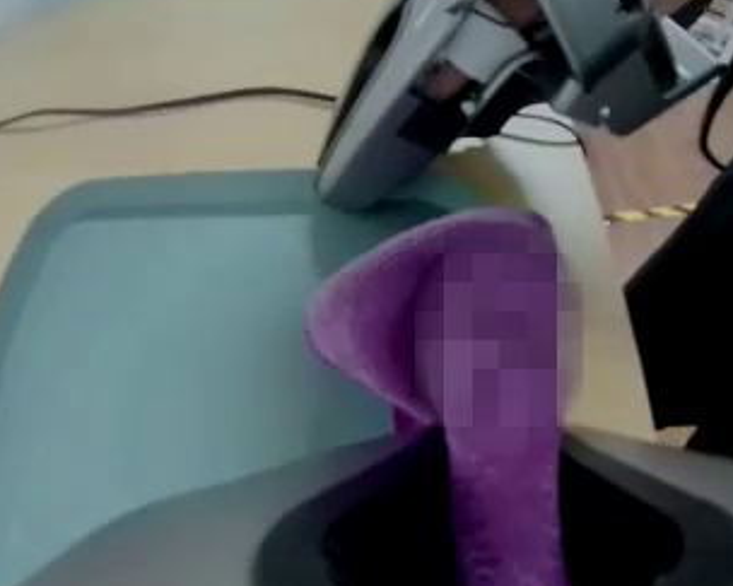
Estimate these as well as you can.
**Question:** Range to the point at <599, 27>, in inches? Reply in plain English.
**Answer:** The range from the camera to the point at <599, 27> is 2.8 inches.

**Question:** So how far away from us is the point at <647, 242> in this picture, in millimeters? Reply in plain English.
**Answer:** The camera sees the point at <647, 242> at a depth of 1038 millimeters.

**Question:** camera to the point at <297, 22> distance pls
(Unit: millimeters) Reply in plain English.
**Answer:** From where the picture was taken, the point at <297, 22> is about 274 millimeters away.

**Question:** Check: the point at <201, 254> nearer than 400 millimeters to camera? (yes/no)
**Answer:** Yes.

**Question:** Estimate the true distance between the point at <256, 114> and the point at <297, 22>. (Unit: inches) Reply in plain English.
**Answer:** The point at <297, 22> lies at a distance from the point at <256, 114> of about 5.4 inches.

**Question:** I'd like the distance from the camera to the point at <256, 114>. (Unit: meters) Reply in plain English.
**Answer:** Looking through the camera, the point at <256, 114> is about 0.215 meters away.

